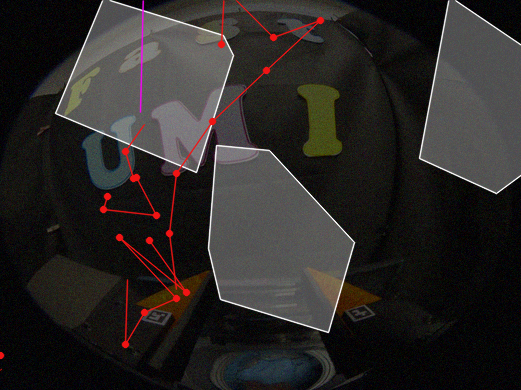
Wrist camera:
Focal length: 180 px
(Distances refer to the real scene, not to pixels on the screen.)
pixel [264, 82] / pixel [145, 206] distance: 699 mm
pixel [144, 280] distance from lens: 188 mm
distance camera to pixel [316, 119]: 546 mm
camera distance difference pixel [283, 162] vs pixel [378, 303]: 528 mm
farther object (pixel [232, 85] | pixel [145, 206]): Pixel [145, 206]
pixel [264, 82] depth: 498 mm
